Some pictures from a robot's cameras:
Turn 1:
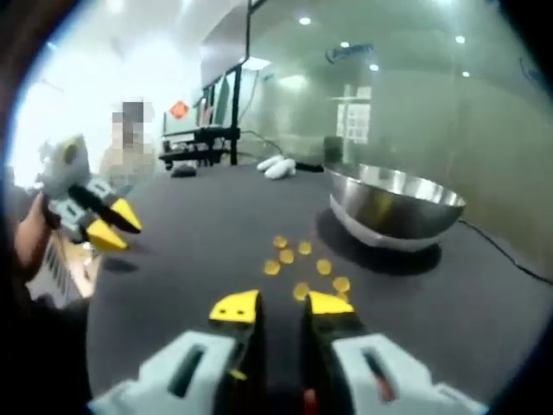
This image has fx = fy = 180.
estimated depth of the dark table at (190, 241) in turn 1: 206 millimetres
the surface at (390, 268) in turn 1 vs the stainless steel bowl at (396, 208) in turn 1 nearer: the stainless steel bowl at (396, 208) in turn 1
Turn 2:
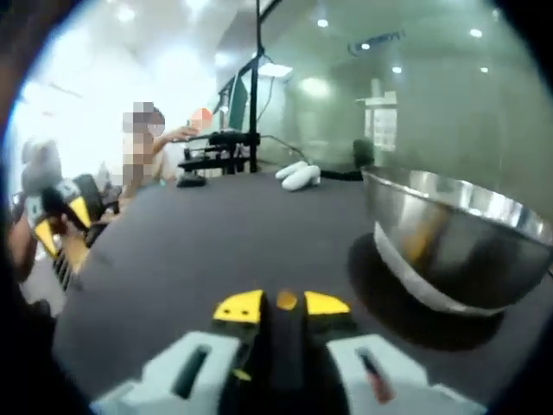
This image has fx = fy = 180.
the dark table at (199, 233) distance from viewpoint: 218 millimetres
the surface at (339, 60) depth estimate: 548 millimetres
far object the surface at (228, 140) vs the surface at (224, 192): the surface at (228, 140)
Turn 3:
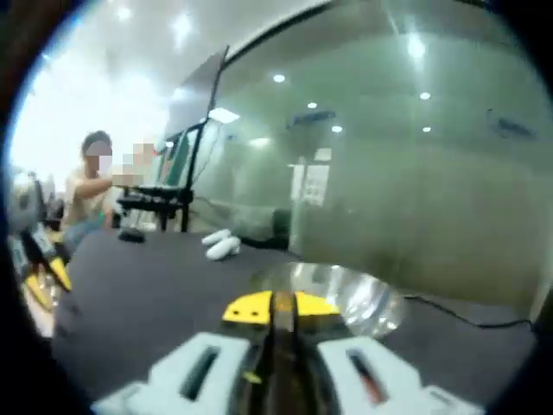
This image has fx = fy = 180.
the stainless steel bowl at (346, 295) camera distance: 248 millimetres
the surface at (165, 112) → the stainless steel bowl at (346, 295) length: 3432 millimetres
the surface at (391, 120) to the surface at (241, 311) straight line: 624 millimetres
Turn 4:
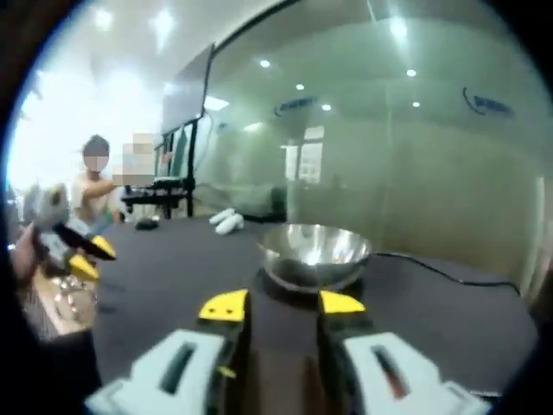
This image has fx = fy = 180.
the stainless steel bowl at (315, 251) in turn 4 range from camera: 357 millimetres
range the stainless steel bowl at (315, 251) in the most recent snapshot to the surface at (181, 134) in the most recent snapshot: 835 millimetres
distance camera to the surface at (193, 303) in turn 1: 123 millimetres
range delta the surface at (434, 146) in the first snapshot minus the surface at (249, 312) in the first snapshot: 300 millimetres
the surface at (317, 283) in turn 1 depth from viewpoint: 161 millimetres
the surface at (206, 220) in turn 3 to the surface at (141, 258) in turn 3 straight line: 935 millimetres
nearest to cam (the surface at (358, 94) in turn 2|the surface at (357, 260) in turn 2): the surface at (357, 260) in turn 2
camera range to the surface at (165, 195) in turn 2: 390 millimetres
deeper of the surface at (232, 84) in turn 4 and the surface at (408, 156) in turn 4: the surface at (232, 84) in turn 4
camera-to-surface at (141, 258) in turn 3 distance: 335 millimetres
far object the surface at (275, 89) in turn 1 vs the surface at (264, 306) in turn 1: the surface at (275, 89) in turn 1
